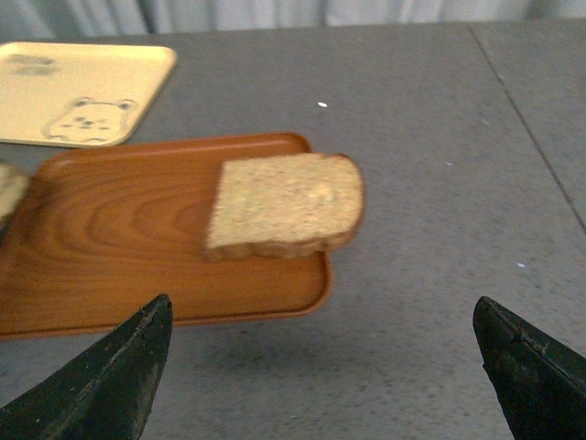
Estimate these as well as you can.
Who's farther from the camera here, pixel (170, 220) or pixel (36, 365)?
Pixel (170, 220).

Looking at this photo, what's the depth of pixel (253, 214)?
33.5cm or so.

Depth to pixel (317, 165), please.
Around 36.0cm.

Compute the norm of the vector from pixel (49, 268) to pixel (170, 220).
Approximately 11.5cm.

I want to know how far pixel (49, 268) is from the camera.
33.1cm or so.

